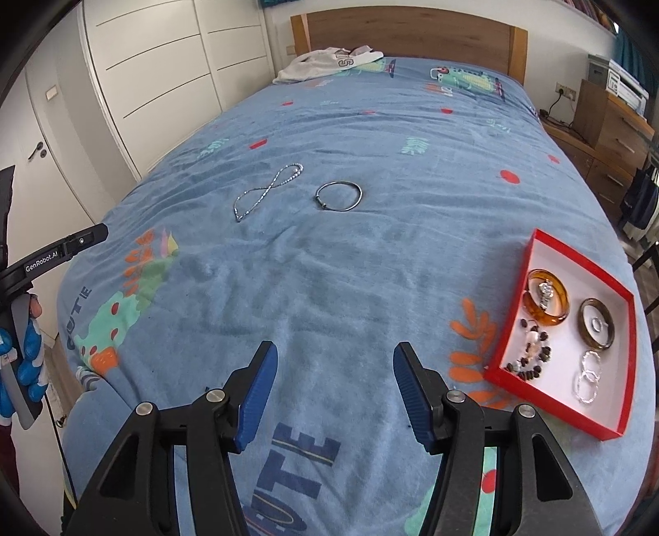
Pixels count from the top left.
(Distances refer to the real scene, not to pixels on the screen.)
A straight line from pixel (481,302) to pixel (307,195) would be 0.284 metres long.
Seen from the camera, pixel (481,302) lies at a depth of 0.240 metres.
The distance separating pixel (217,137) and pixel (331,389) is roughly 0.766 metres.
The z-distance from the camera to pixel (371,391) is 0.207 metres.
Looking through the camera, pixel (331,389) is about 0.213 metres away.
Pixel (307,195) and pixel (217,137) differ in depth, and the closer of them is pixel (307,195).
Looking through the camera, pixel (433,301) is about 0.247 metres away.
